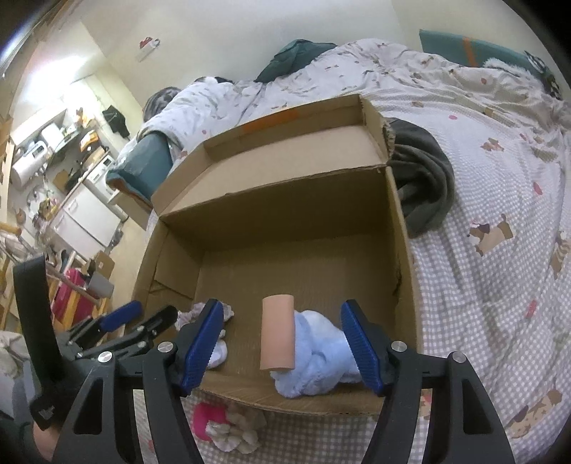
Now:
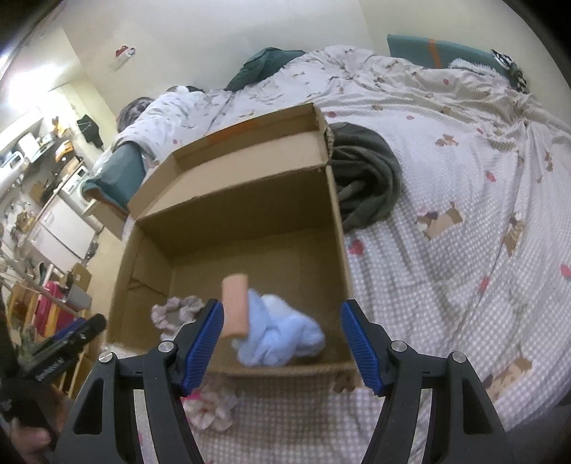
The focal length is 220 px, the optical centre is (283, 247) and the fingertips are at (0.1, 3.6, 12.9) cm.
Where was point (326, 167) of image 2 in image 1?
[386, 167]
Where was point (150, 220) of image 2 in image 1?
[176, 216]
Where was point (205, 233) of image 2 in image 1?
[239, 234]
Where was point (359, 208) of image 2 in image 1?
[411, 215]
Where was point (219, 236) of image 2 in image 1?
[255, 237]
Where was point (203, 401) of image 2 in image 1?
[229, 424]
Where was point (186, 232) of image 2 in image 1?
[217, 231]
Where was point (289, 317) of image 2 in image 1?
[336, 341]
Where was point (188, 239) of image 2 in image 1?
[219, 239]
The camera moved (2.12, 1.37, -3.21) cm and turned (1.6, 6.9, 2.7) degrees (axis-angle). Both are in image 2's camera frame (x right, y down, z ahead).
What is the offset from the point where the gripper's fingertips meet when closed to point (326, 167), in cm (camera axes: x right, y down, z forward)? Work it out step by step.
Match in image 1: (386, 167)
Lens distortion: too large to triangulate
Estimated depth: about 20.5 cm
Right of the camera: about 4.3 cm
Down from the camera: about -8.0 cm
From the fingertips = (right, down, depth) - fingertips = (4.3, -8.0, 20.5) - (0.1, 3.6, 12.9) = (4.2, -11.6, 7.6) cm
Would the fingertips close on that exact spot? no
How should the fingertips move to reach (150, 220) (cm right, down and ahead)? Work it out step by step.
Match in image 1: (176, 216)
Lens distortion: too large to triangulate
Estimated depth: about 27.1 cm
Right of the camera: about -19.0 cm
Down from the camera: about -3.9 cm
From the fingertips = (right, down, depth) - fingertips = (-19.0, -3.9, 27.1) - (0.1, 3.6, 12.9) = (-19.1, -7.5, 14.2) cm
Would the fingertips close on that exact spot? no
